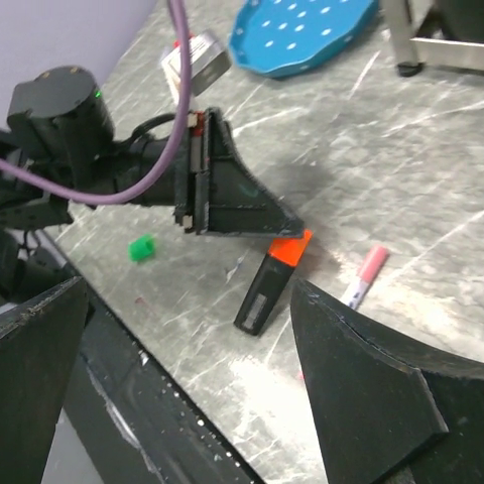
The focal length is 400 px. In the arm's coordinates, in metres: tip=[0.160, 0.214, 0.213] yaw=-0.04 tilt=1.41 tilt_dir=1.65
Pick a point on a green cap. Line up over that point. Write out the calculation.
Green cap: pixel (142, 249)
Spot straight below the gripper: (361, 371)
Error right in the picture ≈ -0.224 m
Error up in the picture ≈ 0.162 m
Picture right, in the arm's axes = (cos(yaw), sin(yaw)) = (cos(-0.04), sin(-0.04)) = (0.999, -0.040)
Picture up, in the arm's axes = (-sin(yaw), cos(yaw)) = (0.040, 0.999)
Move = error right · picture right + error up · picture up = -0.224 · (0.999, -0.040) + 0.162 · (0.040, 0.999) = (-0.217, 0.171) m
Goal = tip + move = (0.160, 0.214) + (-0.217, 0.171) = (-0.057, 0.385) m
Distance to move = √((-0.217)² + 0.171²) = 0.276 m
Lined up before moving (within 0.02 m)? 0.276 ≥ 0.02, so no
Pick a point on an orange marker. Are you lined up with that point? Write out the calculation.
Orange marker: pixel (280, 261)
Spot straight below the gripper: (361, 371)
Error right in the picture ≈ -0.042 m
Error up in the picture ≈ 0.091 m
Picture right, in the arm's axes = (cos(yaw), sin(yaw)) = (cos(-0.04), sin(-0.04)) = (0.999, -0.040)
Picture up, in the arm's axes = (-sin(yaw), cos(yaw)) = (0.040, 0.999)
Move = error right · picture right + error up · picture up = -0.042 · (0.999, -0.040) + 0.091 · (0.040, 0.999) = (-0.038, 0.093) m
Goal = tip + move = (0.160, 0.214) + (-0.038, 0.093) = (0.122, 0.307) m
Distance to move = √((-0.038)² + 0.093²) = 0.100 m
Lined up (within 0.02 m)? 0.100 ≥ 0.02, so no
